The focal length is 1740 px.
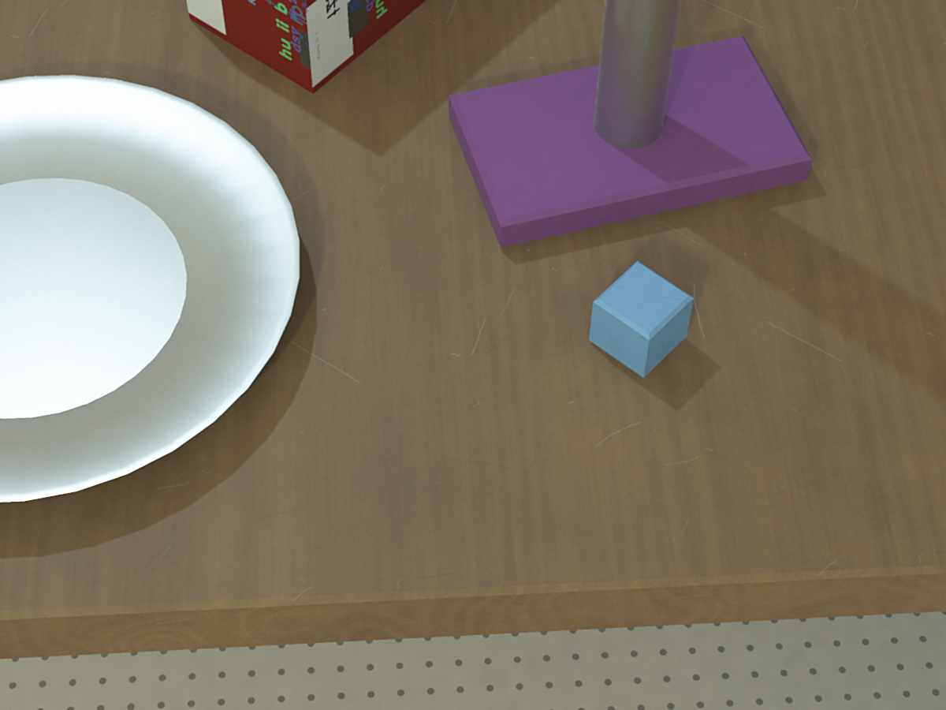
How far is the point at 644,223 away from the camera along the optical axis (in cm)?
63.4

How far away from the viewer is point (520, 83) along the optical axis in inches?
25.79

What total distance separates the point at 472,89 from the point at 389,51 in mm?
39

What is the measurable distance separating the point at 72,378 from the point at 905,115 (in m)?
0.33

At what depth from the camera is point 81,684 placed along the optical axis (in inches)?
47.19

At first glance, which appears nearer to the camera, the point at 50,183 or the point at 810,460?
the point at 810,460

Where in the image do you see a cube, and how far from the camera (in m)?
[640,319], 0.577 m

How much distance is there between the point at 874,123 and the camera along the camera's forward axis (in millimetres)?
665

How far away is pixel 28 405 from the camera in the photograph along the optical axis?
578 mm

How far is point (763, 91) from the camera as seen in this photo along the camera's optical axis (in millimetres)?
654

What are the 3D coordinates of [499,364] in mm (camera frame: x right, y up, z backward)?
(9, -3, -595)

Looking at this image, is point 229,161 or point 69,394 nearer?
point 69,394

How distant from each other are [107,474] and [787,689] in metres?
0.76

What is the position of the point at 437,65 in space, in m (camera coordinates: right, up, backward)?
(-0.014, 0.114, -0.682)

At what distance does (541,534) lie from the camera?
1.823ft

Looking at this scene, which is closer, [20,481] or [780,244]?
[20,481]

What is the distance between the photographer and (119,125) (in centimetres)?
64.3

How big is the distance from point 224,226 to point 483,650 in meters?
0.66
